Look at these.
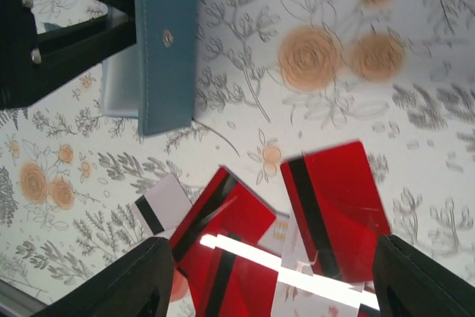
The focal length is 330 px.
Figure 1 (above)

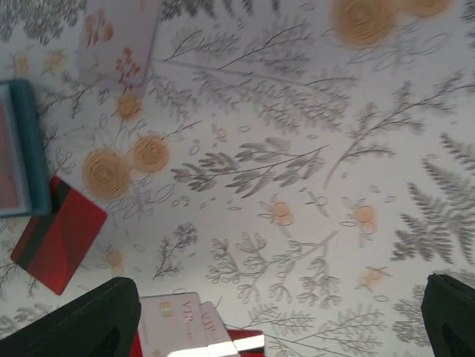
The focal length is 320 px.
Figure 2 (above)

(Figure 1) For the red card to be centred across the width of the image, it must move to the left.
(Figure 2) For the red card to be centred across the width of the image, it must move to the right.
